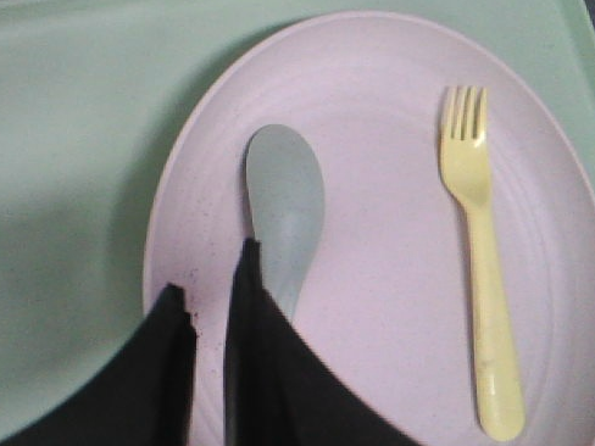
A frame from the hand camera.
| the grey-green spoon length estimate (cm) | 6.7 |
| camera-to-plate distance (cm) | 26.9 |
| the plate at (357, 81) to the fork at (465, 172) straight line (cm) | 7.1 |
